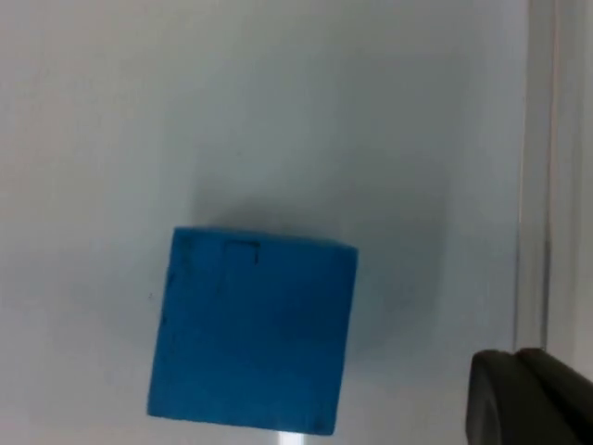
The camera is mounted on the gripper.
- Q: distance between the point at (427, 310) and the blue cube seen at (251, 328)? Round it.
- ~0.08 m
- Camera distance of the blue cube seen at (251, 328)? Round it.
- The camera is 0.14 m from the blue cube seen at (251, 328).
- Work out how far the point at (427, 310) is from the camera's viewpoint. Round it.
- Around 0.19 m.
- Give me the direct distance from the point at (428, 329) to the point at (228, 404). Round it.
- About 0.08 m apart.
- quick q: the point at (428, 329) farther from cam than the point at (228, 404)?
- yes
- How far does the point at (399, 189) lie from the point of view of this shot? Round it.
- It's 0.19 m away.
